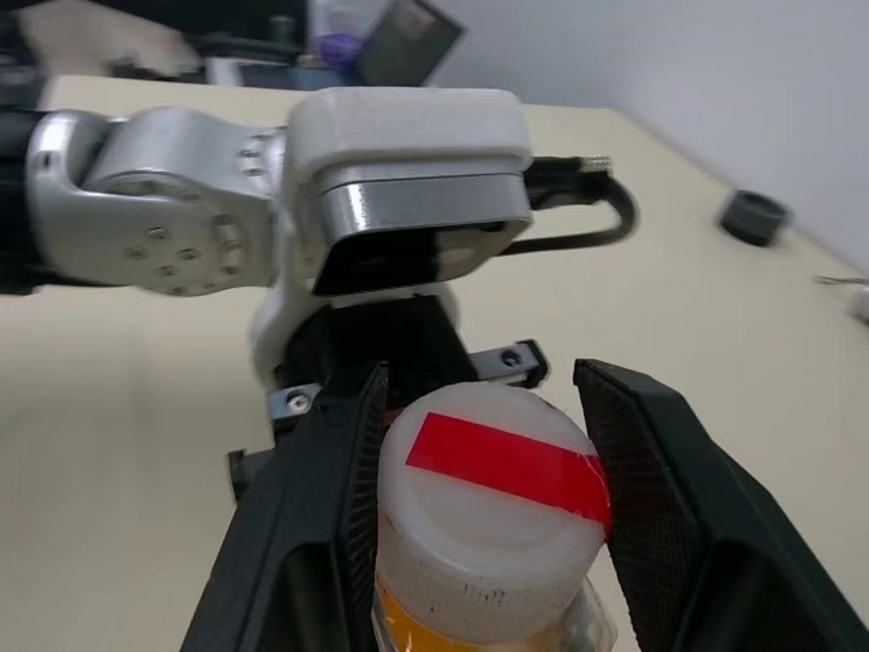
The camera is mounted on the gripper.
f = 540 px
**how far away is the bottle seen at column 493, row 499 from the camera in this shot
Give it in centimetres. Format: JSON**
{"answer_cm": 8.1}

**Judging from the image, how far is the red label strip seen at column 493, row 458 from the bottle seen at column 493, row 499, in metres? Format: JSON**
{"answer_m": 0.007}

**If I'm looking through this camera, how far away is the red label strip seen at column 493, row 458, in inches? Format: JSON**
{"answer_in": 3.3}

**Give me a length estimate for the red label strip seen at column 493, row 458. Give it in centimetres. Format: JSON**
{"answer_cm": 3.1}

